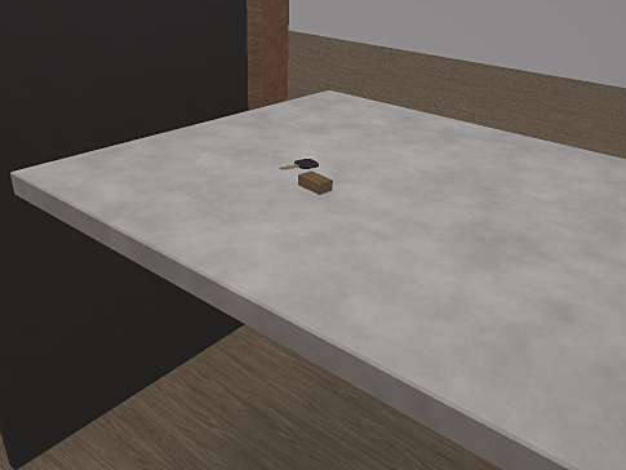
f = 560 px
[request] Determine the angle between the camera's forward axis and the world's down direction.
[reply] 62°
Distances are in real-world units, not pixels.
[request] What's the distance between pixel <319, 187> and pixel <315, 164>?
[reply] 88 millimeters
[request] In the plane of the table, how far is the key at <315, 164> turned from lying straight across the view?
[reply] 32°
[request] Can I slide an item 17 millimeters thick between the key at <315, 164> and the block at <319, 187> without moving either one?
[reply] yes
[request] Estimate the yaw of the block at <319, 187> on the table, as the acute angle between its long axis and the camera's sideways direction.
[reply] 47°
